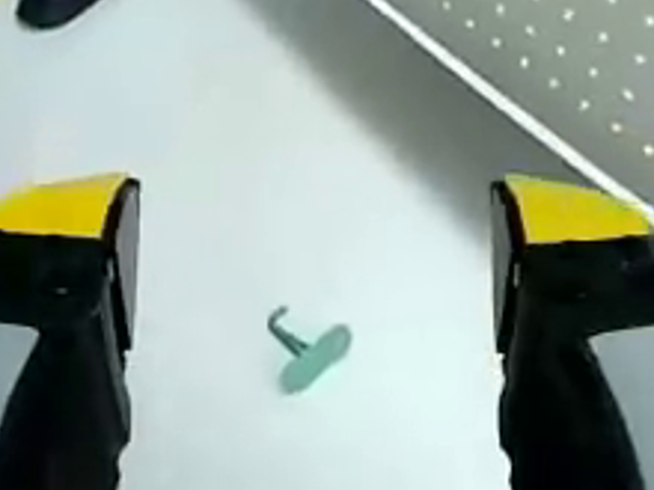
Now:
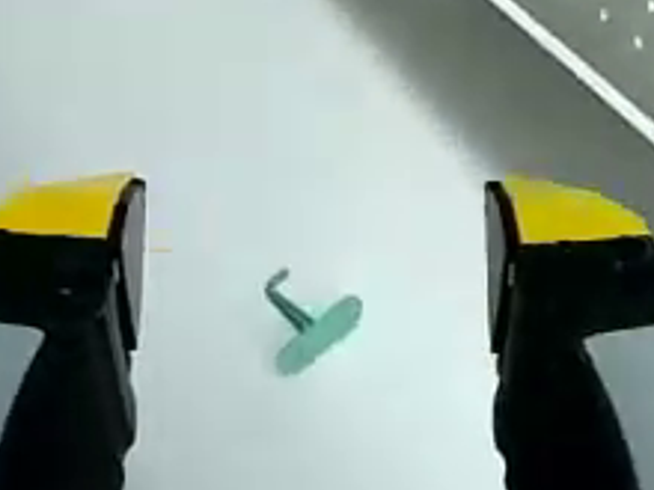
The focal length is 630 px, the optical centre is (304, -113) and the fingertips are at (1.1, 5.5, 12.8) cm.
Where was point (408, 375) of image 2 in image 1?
[399, 395]
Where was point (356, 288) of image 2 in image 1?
[346, 318]
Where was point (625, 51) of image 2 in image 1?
[576, 112]
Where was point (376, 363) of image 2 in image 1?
[368, 385]
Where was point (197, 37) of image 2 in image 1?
[198, 113]
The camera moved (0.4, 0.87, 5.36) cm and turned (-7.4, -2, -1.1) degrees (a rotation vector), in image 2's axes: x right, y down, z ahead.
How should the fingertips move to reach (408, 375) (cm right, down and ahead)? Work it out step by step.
Same point in image 1: (399, 395)
Lens distortion: too large to triangulate
Estimated depth ≈ 19.8 cm
Right of the camera ≈ 4.2 cm
Down from the camera ≈ 20.0 cm
From the fingertips = (right, down, depth) - fingertips = (4.2, 20.0, 19.8) - (1.1, 5.5, 12.8) = (3.1, 14.5, 7.0) cm
If I closed now, would that point be between the fingertips? no
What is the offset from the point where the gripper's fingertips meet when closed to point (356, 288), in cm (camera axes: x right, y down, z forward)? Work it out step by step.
Same point in image 1: (346, 318)
Lens distortion: too large to triangulate
Estimated depth ≈ 23.7 cm
Right of the camera ≈ 2.3 cm
Down from the camera ≈ 17.7 cm
From the fingertips = (right, down, depth) - fingertips = (2.3, 17.7, 23.7) - (1.1, 5.5, 12.8) = (1.2, 12.2, 10.9) cm
If I closed now, would that point be between the fingertips? no
